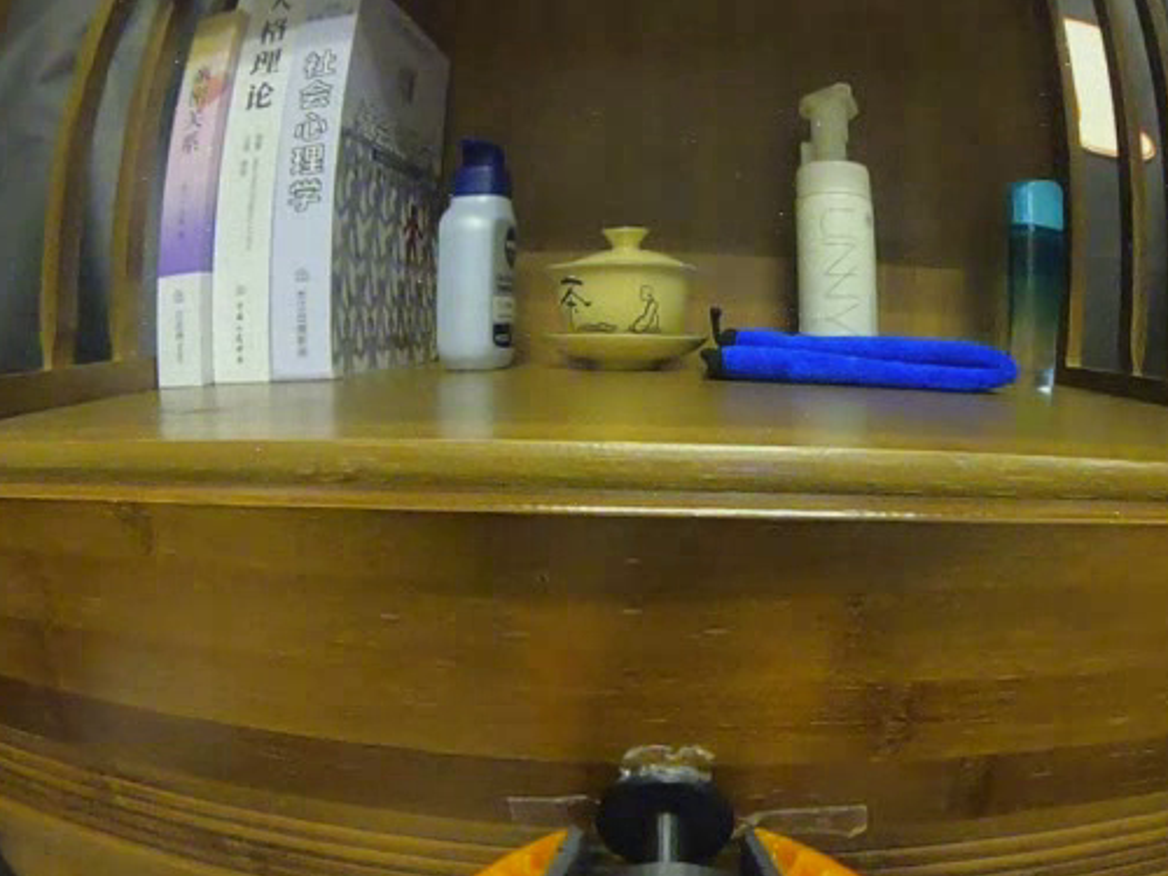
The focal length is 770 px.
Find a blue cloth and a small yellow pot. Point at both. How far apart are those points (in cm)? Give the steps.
Blue cloth: pixel (762, 356), depth ≈ 34.6 cm
Small yellow pot: pixel (627, 286), depth ≈ 40.2 cm
Gap across the image ≈ 9.0 cm
Depth gap = 40.2 − 34.6 = 5.6 cm
Total distance = √(gap across the image² + depth gap²) = √(9.0² + 5.6²) = 10.6 cm
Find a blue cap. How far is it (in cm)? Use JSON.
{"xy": [482, 164], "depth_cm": 37.7}
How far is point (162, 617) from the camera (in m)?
0.140
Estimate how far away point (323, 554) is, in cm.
13.4
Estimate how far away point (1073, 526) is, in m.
0.127
